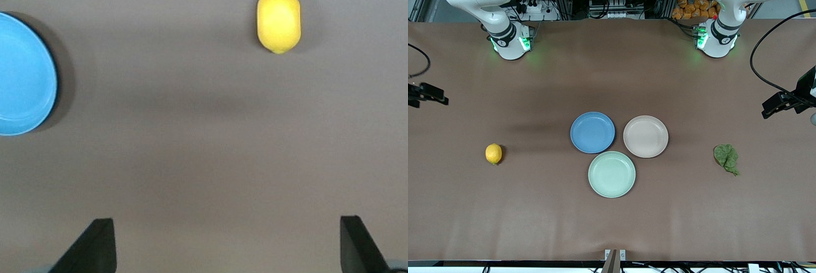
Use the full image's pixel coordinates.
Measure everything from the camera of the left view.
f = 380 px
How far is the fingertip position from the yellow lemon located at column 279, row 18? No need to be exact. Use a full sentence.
Right now, the yellow lemon located at column 279, row 18 is 34 centimeters from the gripper tips.
